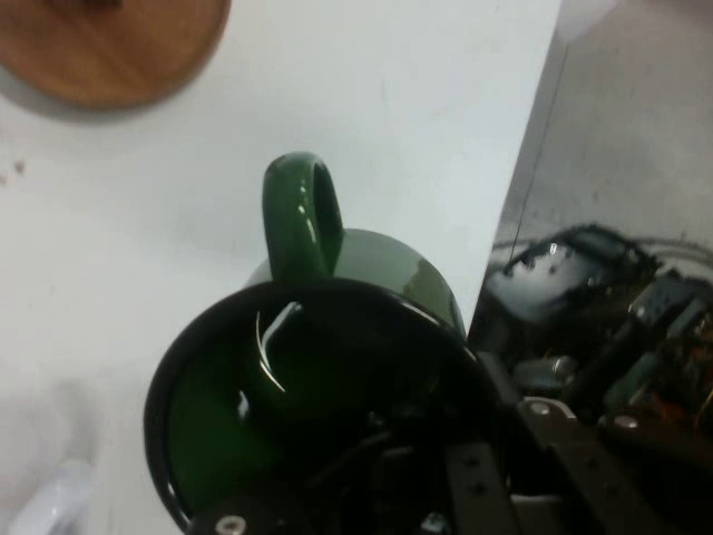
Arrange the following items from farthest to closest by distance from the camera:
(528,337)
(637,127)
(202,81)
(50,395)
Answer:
(637,127)
(528,337)
(202,81)
(50,395)

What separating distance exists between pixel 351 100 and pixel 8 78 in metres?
0.202

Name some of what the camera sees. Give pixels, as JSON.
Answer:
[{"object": "green mug", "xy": [324, 390]}]

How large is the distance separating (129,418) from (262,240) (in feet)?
0.409

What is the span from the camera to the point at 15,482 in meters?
0.361

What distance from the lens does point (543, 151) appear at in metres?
1.142

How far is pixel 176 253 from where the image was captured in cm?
39.5

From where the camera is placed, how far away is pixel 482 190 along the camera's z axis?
16.96 inches

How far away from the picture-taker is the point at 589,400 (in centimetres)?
63.8

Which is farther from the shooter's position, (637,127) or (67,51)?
(637,127)

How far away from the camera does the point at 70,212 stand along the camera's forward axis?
0.389 metres

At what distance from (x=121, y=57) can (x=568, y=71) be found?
960 millimetres

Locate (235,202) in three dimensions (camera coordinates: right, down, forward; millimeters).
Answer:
(-73, -39, 405)

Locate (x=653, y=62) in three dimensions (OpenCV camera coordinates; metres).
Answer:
(0.533, -0.367, 1.225)

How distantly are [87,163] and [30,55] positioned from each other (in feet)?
0.219

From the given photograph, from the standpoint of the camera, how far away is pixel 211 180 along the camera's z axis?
405 mm

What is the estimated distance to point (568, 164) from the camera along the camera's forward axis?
1147mm

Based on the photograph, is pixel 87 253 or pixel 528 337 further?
pixel 528 337
